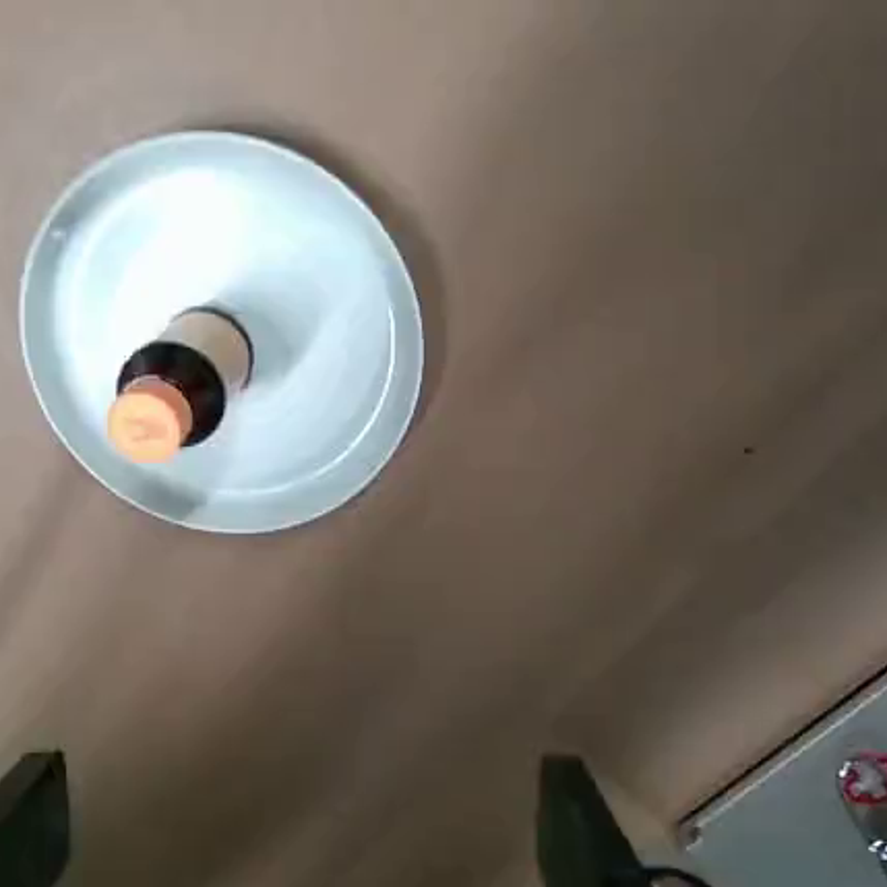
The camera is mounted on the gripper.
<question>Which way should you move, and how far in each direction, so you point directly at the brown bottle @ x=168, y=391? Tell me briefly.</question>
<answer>About 2.4 inches left and 3.0 inches up.</answer>
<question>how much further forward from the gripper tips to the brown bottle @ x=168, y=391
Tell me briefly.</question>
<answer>5.8 inches along the approach axis.</answer>
